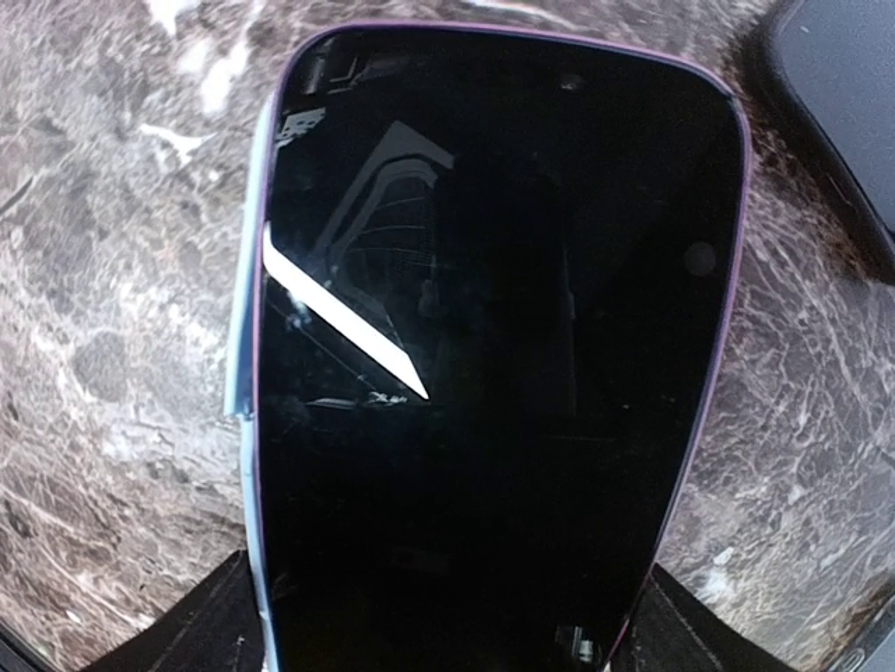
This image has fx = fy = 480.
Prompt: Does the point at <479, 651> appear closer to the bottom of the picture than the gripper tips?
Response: yes

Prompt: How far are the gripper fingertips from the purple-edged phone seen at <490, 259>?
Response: approximately 6.7 centimeters

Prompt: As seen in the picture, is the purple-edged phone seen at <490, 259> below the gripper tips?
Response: no

